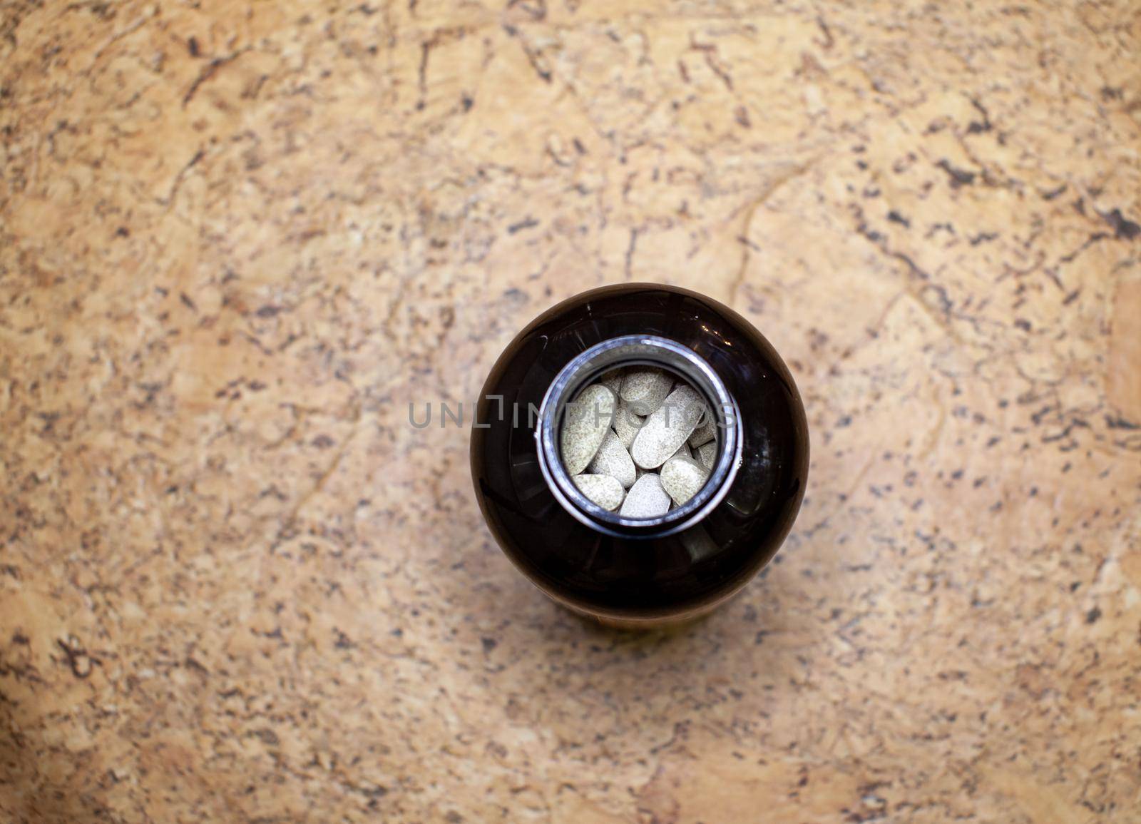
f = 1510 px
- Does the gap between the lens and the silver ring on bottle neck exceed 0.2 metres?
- Yes
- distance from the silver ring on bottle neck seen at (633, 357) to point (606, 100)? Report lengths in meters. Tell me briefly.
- About 0.107 metres.
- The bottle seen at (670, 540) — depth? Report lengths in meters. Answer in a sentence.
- I'd estimate 0.299 metres.
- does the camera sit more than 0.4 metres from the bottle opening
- No
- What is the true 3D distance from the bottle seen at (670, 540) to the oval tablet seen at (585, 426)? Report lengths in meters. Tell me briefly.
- Around 0.029 metres, point to point.
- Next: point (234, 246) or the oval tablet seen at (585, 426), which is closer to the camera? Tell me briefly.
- The oval tablet seen at (585, 426), it seems.
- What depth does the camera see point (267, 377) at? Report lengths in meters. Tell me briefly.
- 0.378 metres, roughly.
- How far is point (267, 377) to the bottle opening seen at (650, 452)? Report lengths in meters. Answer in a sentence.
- That's roughly 0.119 metres.
